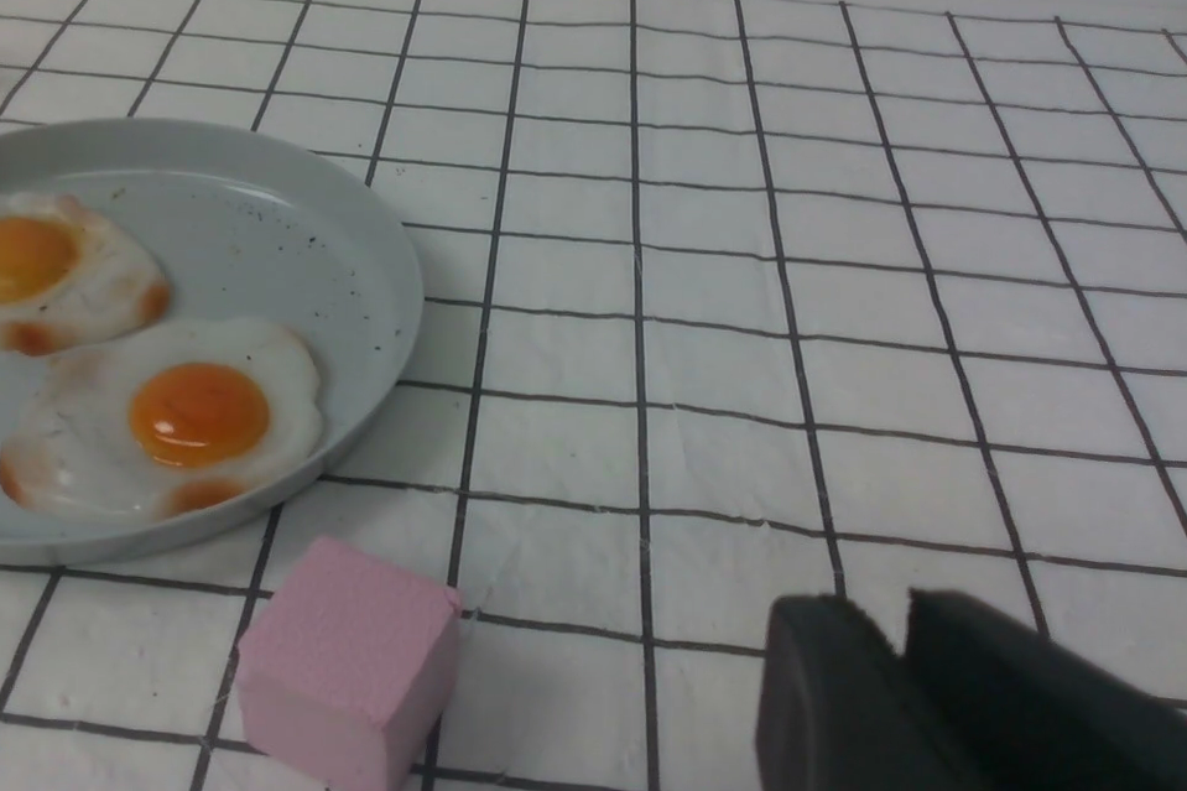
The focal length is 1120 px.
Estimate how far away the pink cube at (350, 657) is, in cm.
23.1
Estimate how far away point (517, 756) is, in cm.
24.3
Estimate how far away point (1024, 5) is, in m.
0.531
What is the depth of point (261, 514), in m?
0.289
